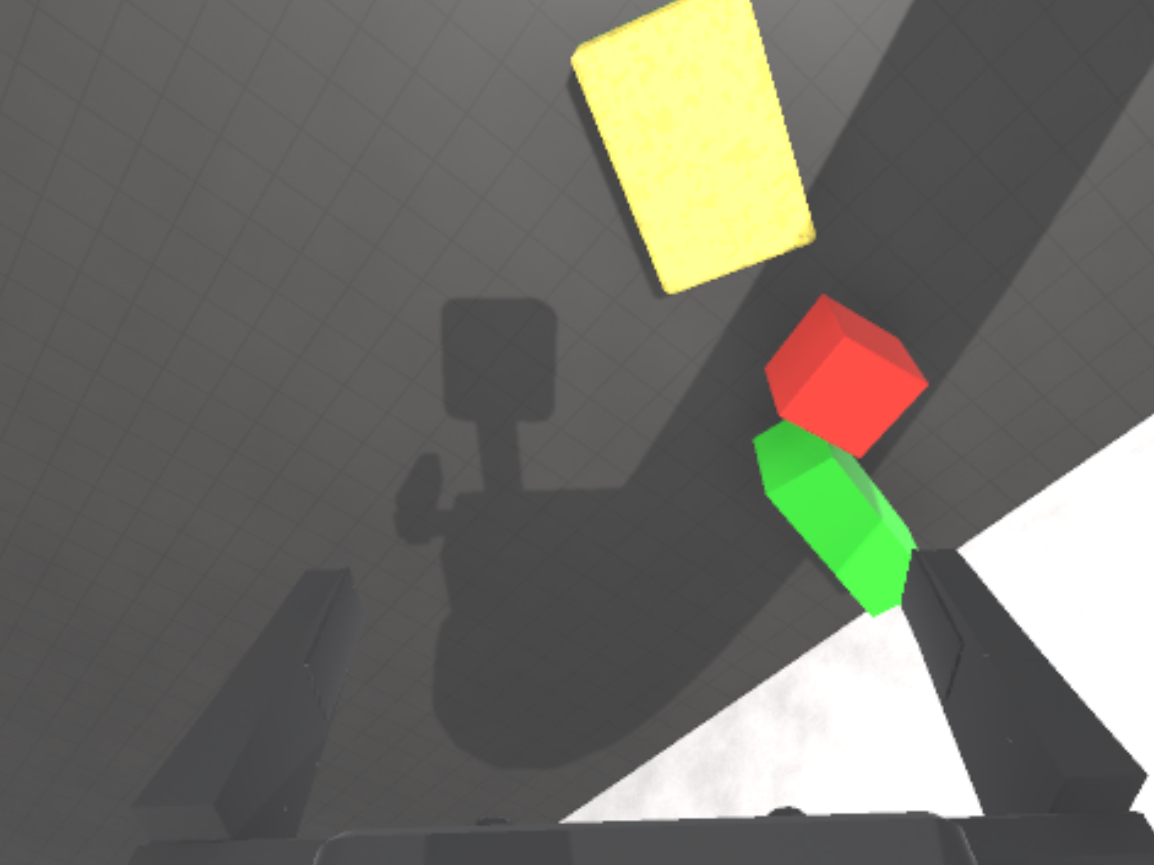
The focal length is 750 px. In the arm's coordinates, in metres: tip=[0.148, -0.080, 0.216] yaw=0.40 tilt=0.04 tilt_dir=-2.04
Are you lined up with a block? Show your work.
Block: at (844, 378)
Going straight down, the gripper lands at: (633, 218)
Gap right in the image ≈ 0.087 m
Gap up in the image ≈ -0.056 m
Image right, in the arm's axes = (cos(yaw), sin(yaw)) = (cos(0.40), sin(0.40)) = (0.921, 0.389)
Image up, in the arm's axes = (-sin(yaw), cos(yaw)) = (-0.389, 0.921)
Move = gap right × image right + gap up × image up = 0.087 × (0.921, 0.389) + (-0.056) × (-0.389, 0.921) = (0.102, -0.018) m
Goal = tip + move = (0.148, -0.080) + (0.102, -0.018) = (0.250, -0.098) m
Distance to move = √(0.102² + (-0.018)²) = 0.104 m
Lined up (within 0.02 m)? 0.104 ≥ 0.02, so no
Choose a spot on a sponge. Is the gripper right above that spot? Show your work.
Sponge: at (697, 135)
Going straight down, the gripper lands at: (633, 218)
Gap right in the image ≈ 0.025 m
Gap up in the image ≈ 0.041 m
Image right, in the arm's axes = (cos(yaw), sin(yaw)) = (cos(0.40), sin(0.40)) = (0.921, 0.389)
Image up, in the arm's axes = (-sin(yaw), cos(yaw)) = (-0.389, 0.921)
Move = gap right × image right + gap up × image up = 0.025 × (0.921, 0.389) + 0.041 × (-0.389, 0.921) = (0.007, 0.047) m
Goal = tip + move = (0.148, -0.080) + (0.007, 0.047) = (0.155, -0.033) m
Distance to move = √(0.007² + 0.047²) = 0.048 m
Lined up (within 0.02 m)? 0.048 ≥ 0.02, so no
